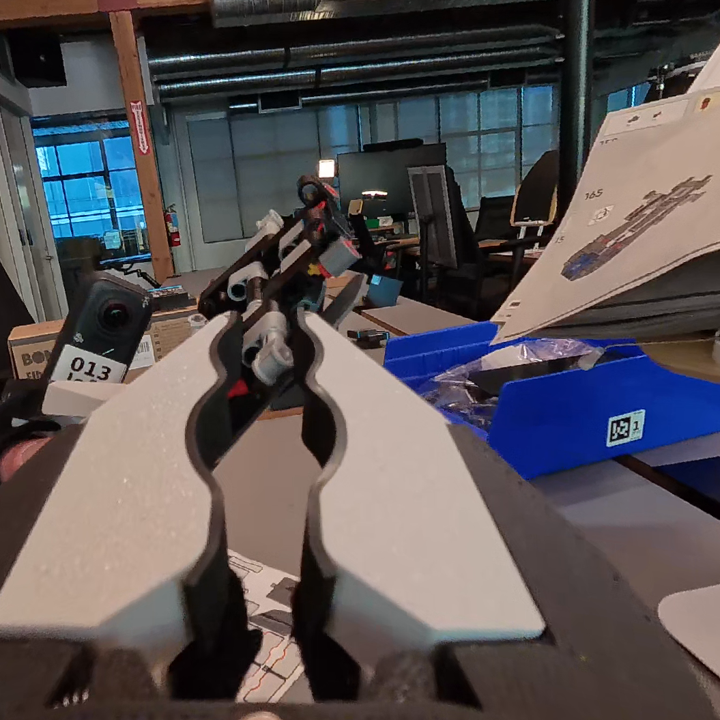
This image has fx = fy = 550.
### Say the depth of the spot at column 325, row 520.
Approximately 76 mm.

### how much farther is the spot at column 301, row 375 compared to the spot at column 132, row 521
60 mm more distance.

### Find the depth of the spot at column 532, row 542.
78 mm.

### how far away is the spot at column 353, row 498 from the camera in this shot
Its depth is about 81 mm.

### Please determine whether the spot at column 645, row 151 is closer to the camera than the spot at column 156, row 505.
no

